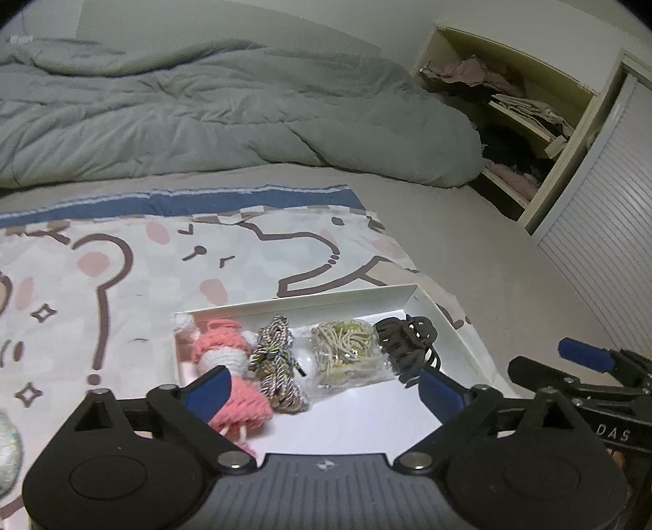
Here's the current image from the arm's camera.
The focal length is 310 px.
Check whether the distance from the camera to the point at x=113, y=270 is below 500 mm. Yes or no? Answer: yes
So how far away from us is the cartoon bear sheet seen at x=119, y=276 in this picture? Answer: The cartoon bear sheet seen at x=119, y=276 sits about 314 mm away.
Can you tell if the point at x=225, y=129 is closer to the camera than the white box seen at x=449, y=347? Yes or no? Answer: no
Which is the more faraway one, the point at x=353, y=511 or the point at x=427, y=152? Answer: The point at x=427, y=152.
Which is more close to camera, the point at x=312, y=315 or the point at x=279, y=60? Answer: The point at x=312, y=315, it seems.
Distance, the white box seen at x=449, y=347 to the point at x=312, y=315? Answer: Close to 183 mm.
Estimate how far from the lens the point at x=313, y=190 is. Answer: 641 mm or so.
